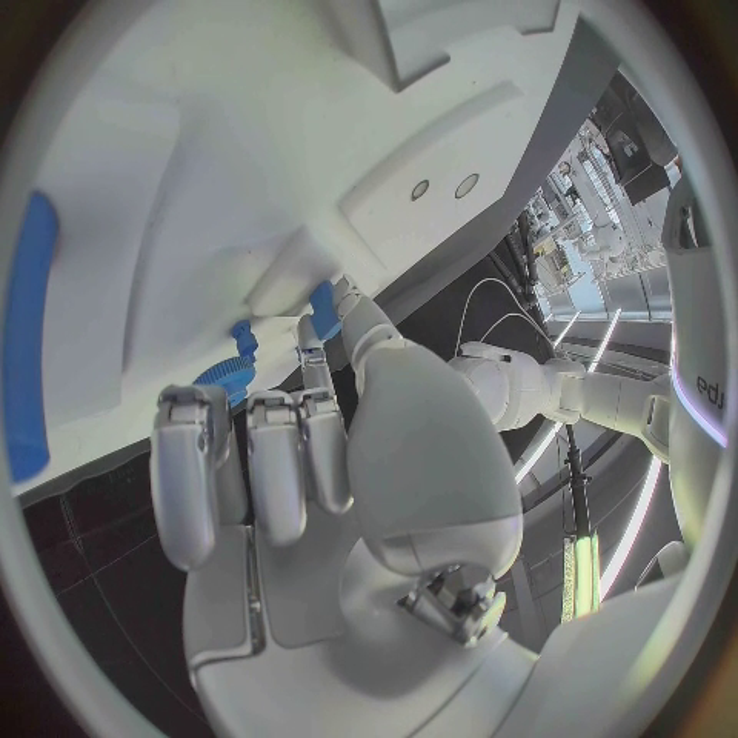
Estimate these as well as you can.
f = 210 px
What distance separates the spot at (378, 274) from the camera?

7.5 inches

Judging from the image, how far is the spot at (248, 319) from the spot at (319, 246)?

2.4 inches

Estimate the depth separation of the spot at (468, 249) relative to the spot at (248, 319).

7.8 inches

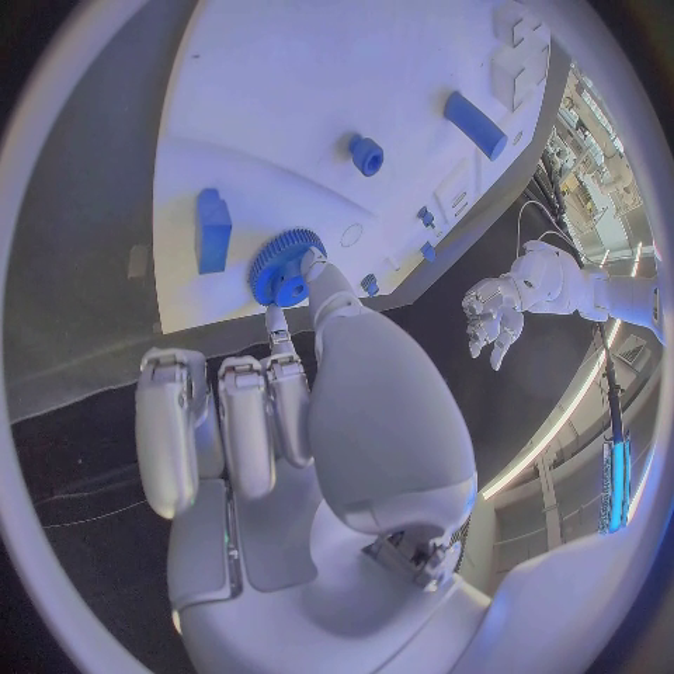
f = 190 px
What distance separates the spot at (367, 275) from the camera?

10.1 inches

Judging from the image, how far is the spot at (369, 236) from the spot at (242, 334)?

6.2 inches

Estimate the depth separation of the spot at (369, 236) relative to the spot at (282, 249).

2.6 inches

